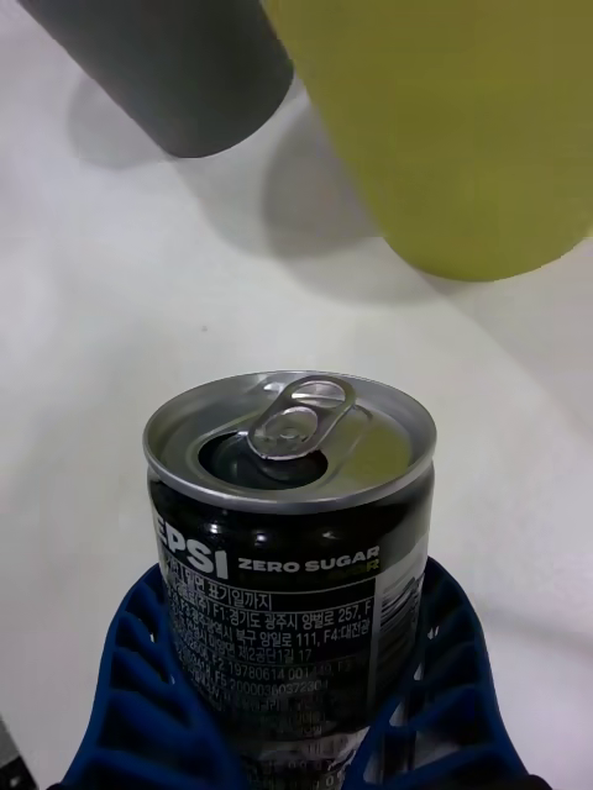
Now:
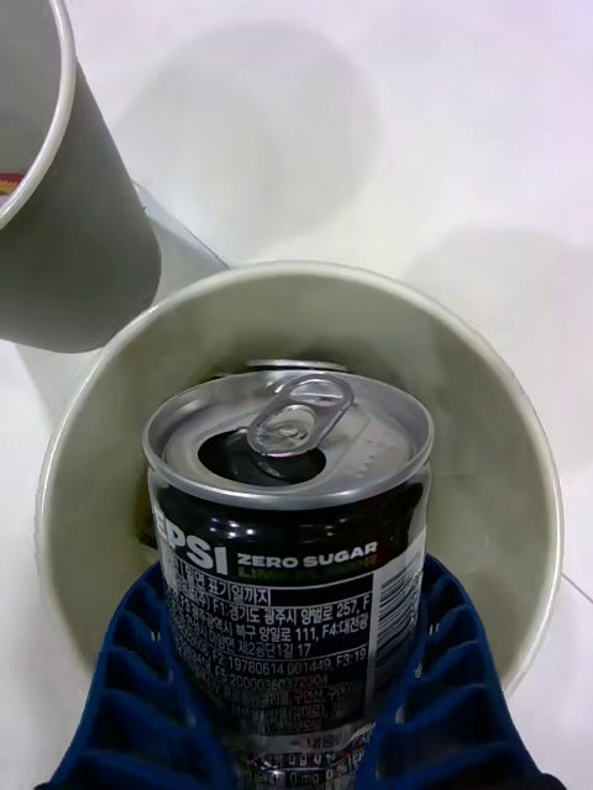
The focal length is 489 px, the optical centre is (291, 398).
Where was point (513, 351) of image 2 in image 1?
out of view
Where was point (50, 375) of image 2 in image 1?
[202, 180]
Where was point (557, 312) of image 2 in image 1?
out of view
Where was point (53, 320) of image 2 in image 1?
[191, 33]
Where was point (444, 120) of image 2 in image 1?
out of view
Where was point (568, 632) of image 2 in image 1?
out of view
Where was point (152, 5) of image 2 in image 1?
out of view
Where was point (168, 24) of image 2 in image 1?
out of view
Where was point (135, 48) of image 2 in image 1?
out of view
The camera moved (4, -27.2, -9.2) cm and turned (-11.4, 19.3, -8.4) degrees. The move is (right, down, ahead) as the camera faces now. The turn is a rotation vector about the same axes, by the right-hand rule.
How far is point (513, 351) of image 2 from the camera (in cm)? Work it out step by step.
Same point in image 1: out of view, so can't triangulate
Depth by eye ≈ 40.8 cm
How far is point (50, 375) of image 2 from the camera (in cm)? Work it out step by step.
Same point in image 1: (202, 180)
Lens distortion: small
Without the rotation = (202, 180) rotated by (11.4, -19.3, 8.4) degrees = (40, -18)
Disparity in y = -18 − 375 = -393 px
Pixels from centre = -18 − 398 = -416 px
Depth = (focal length × move down − pixels from centre × move ahead) ÷ disparity = (489 × (-27.2) − (-416) × (-9.2)) ÷ (-393) = (-13300.8 − 3827.2) ÷ (-393) = -17128 ÷ (-393) = 43.6 cm
